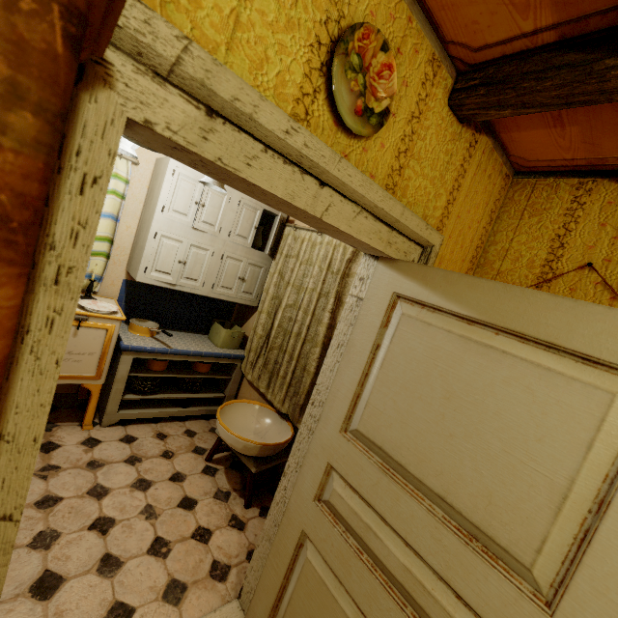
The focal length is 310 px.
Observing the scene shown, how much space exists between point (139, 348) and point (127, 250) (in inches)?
39.6

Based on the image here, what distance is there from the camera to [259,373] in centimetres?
314

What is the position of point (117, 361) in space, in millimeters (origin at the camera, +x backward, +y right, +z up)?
(-2762, -1713, -470)

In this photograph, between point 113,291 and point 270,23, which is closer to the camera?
point 270,23

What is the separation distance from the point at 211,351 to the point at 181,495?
1.34 metres

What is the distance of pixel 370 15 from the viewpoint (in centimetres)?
96

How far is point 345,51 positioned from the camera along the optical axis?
923 mm

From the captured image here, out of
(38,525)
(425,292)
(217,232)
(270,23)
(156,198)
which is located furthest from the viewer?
(217,232)

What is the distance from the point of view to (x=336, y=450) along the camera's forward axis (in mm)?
1426

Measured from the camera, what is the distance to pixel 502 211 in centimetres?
189

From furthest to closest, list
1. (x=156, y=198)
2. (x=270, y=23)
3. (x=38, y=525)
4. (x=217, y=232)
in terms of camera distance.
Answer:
(x=217, y=232) → (x=156, y=198) → (x=38, y=525) → (x=270, y=23)

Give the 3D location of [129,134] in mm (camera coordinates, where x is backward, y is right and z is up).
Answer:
(-805, -467, 454)

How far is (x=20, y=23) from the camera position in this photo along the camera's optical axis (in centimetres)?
26

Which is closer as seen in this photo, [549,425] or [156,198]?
[549,425]

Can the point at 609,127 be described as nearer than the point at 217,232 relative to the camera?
Yes

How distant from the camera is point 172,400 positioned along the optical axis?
3311mm

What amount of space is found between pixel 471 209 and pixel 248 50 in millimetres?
1397

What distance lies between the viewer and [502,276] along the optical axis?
1833 millimetres

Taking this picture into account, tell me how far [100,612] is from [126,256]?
8.68 feet

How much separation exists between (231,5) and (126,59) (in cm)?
30

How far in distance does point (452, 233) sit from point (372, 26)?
1.02m

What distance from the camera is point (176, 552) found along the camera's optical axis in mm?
1952

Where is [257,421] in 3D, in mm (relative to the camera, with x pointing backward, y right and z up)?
(-2973, -497, -1082)
